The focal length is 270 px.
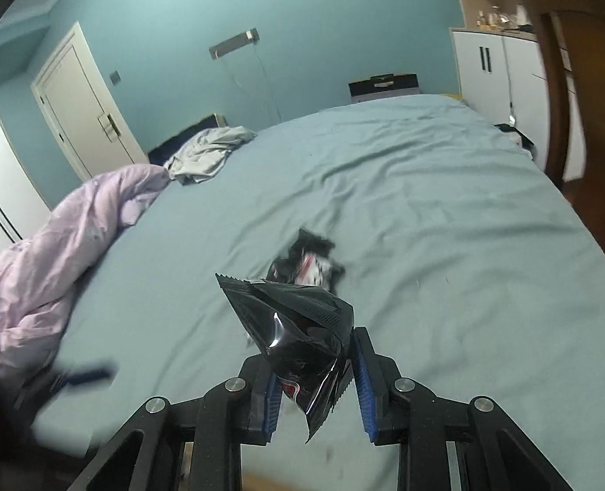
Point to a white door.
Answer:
(85, 116)

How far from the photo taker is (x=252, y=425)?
62 mm

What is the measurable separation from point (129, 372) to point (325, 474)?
331 millimetres

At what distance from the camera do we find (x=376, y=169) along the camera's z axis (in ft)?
1.534

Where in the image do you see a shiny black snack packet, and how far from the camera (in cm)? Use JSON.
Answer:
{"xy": [294, 318], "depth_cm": 9.8}

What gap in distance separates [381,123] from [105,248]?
87.6cm

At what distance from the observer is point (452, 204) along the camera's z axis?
13.55 inches

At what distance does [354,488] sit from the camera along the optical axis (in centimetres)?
15.7

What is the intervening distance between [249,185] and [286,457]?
54.0 cm

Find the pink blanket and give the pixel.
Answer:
(55,248)

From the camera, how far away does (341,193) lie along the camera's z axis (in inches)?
17.50

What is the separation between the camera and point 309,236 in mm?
354

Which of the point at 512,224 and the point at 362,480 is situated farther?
the point at 512,224

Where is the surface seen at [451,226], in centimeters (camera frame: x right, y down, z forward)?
(19.4, -2.8, 31.7)

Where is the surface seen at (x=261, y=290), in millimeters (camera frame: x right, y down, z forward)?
(-15, 16, 99)

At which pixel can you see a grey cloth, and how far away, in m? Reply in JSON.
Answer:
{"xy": [207, 152], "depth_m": 0.796}

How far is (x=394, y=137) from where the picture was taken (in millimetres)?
549

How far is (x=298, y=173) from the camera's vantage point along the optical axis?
0.559 metres

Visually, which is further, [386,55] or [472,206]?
[386,55]

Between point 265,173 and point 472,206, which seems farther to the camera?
point 265,173

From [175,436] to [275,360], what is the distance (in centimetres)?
4.8
